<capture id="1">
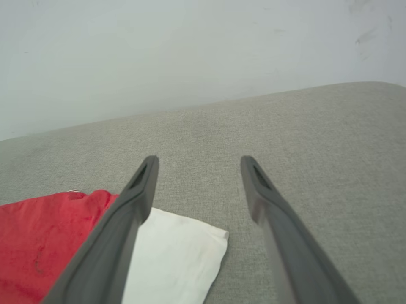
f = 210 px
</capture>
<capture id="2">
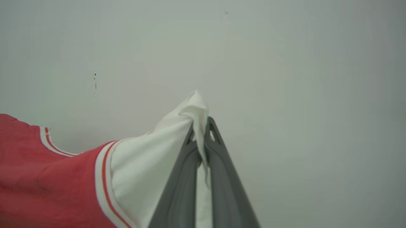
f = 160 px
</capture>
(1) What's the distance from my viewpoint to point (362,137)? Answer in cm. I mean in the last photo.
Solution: About 31.0 centimeters
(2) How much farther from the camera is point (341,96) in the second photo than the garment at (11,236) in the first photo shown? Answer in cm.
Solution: 10.7 centimeters
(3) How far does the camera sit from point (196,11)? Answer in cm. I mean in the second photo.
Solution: About 34.6 centimeters
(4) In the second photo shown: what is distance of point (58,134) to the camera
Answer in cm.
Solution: About 39.9 centimeters
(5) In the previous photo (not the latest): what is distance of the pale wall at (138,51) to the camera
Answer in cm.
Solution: About 51.8 centimeters
